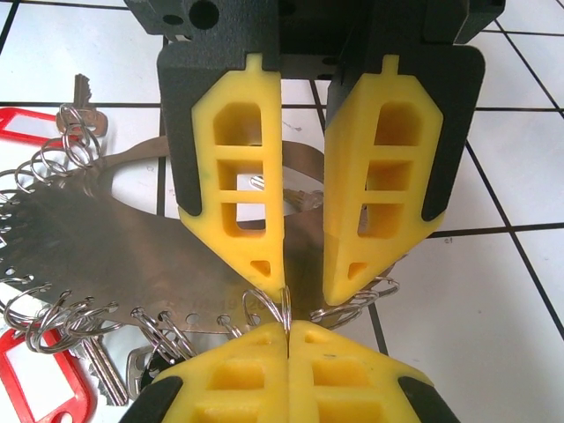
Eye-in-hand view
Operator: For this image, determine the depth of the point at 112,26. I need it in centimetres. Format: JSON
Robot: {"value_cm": 24.3}
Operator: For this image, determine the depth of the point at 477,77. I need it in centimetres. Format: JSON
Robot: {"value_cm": 7.4}
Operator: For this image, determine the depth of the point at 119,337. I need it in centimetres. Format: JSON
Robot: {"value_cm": 14.6}
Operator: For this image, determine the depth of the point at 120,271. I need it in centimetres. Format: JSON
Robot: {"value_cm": 14.5}
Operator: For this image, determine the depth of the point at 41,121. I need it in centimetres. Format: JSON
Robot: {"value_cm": 19.4}
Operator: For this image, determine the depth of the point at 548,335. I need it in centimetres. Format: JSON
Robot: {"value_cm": 17.6}
